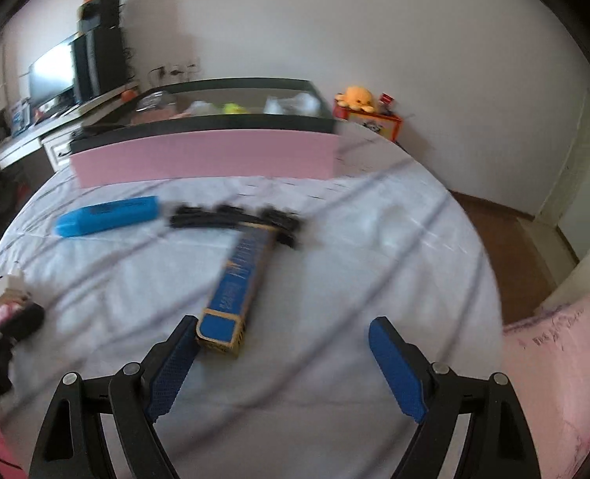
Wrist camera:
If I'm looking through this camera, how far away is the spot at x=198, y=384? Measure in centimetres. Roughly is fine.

9 centimetres

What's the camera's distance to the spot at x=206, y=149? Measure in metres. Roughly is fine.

0.19 metres

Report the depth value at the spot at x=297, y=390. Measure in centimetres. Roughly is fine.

9 centimetres

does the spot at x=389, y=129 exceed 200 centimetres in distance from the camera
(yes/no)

no

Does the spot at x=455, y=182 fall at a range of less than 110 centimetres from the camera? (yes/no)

no

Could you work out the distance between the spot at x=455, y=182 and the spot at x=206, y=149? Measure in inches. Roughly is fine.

76 inches

